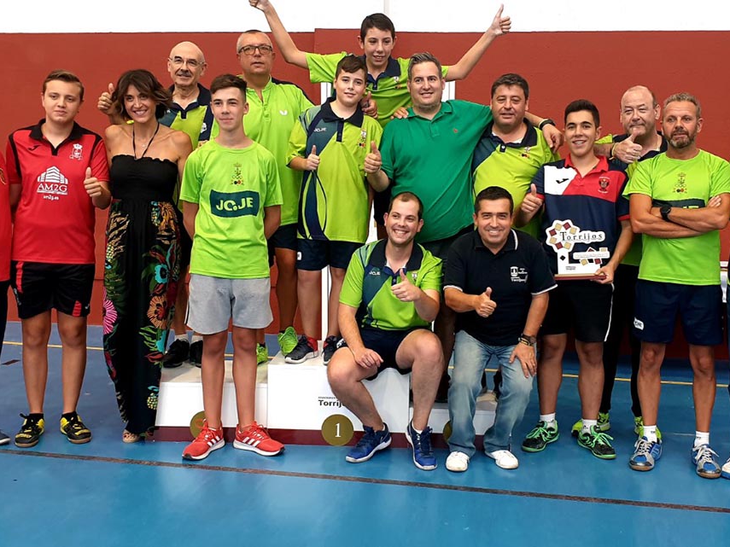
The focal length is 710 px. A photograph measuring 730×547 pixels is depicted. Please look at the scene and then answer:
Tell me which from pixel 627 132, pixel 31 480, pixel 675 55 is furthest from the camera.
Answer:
pixel 675 55

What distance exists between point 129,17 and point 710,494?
19.0ft

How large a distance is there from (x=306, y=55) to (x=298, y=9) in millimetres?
2134

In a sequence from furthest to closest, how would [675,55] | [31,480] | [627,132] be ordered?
1. [675,55]
2. [627,132]
3. [31,480]

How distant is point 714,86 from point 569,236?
3.10 m

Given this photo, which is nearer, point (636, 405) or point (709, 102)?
point (636, 405)

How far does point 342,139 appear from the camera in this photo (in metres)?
3.69

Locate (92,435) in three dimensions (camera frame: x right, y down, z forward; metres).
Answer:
(-1.45, 0.86, 3.79)

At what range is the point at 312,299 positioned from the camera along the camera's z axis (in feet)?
12.8

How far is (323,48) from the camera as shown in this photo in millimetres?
5896

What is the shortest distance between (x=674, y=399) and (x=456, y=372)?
2014 millimetres

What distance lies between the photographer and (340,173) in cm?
369

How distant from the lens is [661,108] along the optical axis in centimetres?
570

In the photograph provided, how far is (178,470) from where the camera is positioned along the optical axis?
11.0 feet

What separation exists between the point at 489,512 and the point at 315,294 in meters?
1.53

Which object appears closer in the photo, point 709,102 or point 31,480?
point 31,480

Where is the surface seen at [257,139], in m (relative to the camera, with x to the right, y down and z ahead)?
(-0.60, -0.74, 3.96)

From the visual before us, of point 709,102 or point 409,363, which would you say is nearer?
point 409,363

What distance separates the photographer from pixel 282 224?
392 cm

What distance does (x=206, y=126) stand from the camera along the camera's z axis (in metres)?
3.84

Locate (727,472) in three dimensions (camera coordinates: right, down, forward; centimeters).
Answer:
(167, 92, 331)

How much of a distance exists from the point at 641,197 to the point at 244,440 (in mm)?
2261

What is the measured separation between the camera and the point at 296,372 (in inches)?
145
